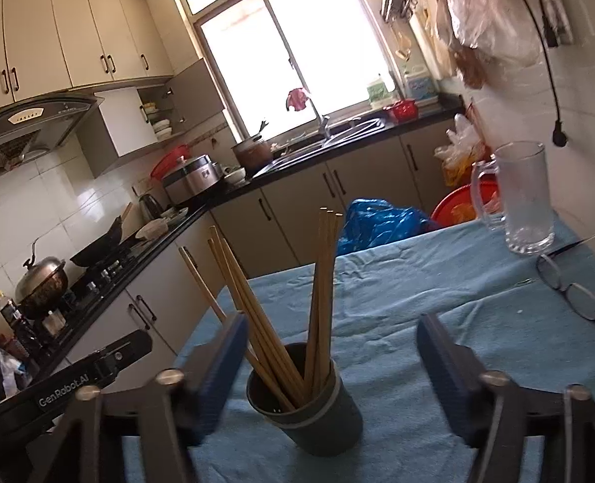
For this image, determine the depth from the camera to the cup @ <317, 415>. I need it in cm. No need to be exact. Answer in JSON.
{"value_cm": 22}
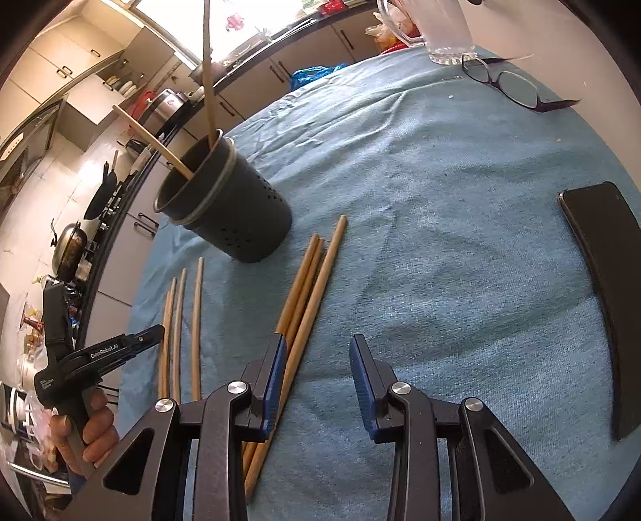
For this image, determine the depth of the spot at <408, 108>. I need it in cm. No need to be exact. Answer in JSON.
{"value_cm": 21}
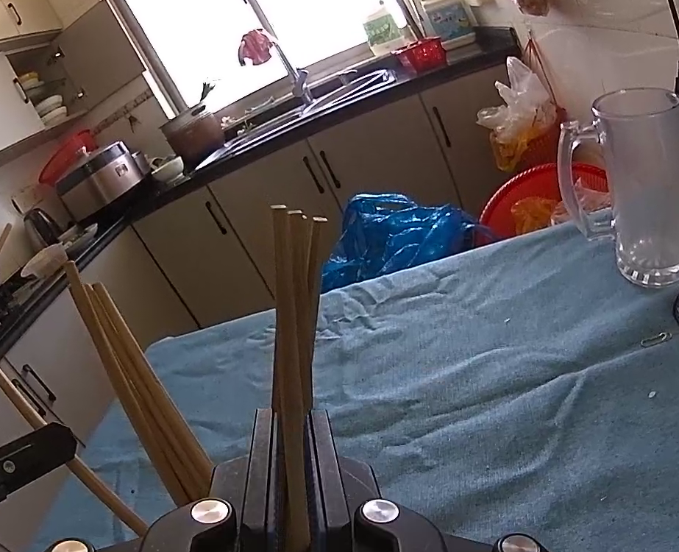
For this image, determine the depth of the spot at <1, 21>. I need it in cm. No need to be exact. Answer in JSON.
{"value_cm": 123}
